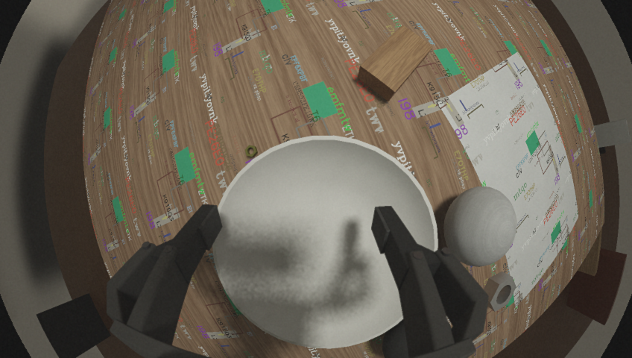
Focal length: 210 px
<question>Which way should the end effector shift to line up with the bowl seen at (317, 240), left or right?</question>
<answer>right</answer>
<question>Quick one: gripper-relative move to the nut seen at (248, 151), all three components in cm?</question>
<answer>4.6 left / 1.9 up / 7.5 forward</answer>
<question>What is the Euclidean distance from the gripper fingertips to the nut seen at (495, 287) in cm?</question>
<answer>22.6</answer>
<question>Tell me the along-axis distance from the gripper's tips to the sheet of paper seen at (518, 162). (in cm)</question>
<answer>5.0</answer>
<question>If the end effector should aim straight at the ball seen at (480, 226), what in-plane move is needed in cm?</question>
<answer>12.5 right / 0.5 down</answer>
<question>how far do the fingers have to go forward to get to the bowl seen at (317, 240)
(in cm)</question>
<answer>3.5</answer>
